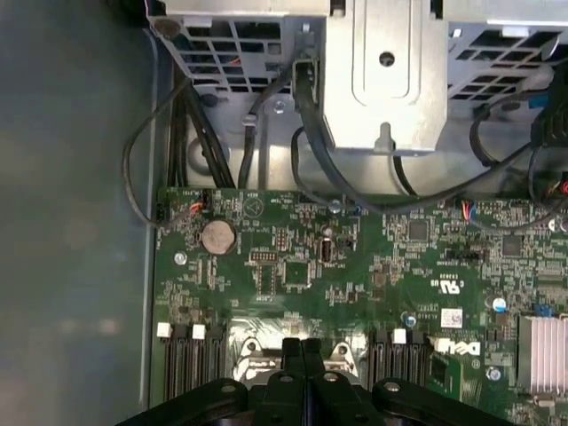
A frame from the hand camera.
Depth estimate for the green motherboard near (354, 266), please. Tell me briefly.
Somewhere near 21.7 centimeters.

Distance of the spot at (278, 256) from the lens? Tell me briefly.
Maybe 21.8 centimeters.

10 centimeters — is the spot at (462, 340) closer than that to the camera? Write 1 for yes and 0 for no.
0

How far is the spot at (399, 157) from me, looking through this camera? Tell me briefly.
The depth is 22.1 centimeters.

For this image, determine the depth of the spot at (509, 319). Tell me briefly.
Looks like 21.4 centimeters.

